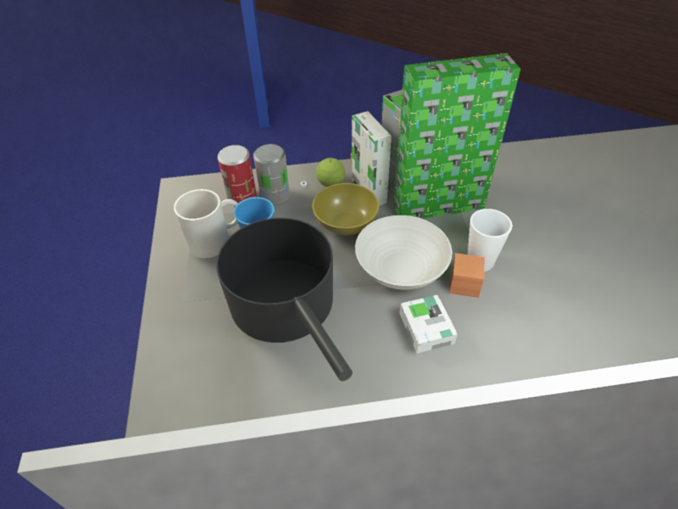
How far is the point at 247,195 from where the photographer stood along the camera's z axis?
1121 mm

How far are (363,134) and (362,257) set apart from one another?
253 millimetres

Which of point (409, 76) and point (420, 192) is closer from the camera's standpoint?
point (409, 76)

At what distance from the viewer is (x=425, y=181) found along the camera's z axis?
1.028 m

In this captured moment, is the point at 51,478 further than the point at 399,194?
No

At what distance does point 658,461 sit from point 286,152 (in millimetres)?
2304

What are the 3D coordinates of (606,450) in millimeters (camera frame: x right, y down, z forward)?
(384, 282, 739)

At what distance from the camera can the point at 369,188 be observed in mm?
1104

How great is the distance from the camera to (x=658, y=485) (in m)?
0.927

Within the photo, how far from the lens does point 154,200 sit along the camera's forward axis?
2.545 metres

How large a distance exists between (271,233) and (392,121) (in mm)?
336

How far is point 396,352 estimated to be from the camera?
885mm

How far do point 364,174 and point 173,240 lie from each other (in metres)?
0.426

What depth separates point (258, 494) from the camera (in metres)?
0.664

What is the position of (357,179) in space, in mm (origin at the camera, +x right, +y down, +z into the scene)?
(41, -168, 1154)

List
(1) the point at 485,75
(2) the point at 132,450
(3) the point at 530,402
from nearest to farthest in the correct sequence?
1. (2) the point at 132,450
2. (3) the point at 530,402
3. (1) the point at 485,75

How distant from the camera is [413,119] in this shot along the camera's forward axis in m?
0.913

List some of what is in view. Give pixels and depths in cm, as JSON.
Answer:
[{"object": "block", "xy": [467, 275], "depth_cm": 92.7}, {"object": "box", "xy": [427, 323], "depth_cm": 88.6}, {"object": "bowl", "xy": [403, 252], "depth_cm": 103.5}, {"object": "can", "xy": [236, 173], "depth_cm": 107.0}]
